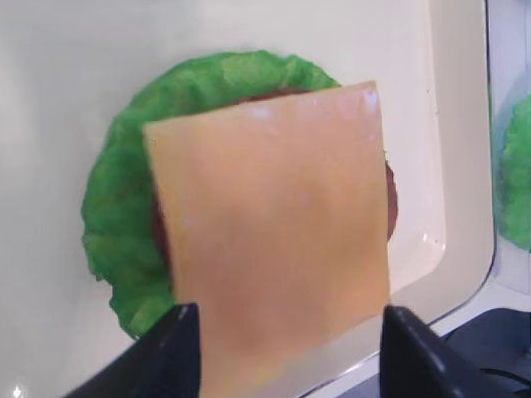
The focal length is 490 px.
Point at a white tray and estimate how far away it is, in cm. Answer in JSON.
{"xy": [57, 61], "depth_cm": 16.2}
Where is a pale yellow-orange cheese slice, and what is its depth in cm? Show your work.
Pixel: (272, 183)
Edges: (259, 103), (305, 352)
Size in pixels = sqrt((305 - 259)^2 + (352 - 103)^2) = 253 px
Physical size ≈ 8.7 cm
Depth = focal length * physical size / size in pixels = 490 * 8.7 / 253 = 16.8 cm
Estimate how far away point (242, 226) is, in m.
0.15
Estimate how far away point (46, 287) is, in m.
0.18
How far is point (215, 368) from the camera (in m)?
0.16
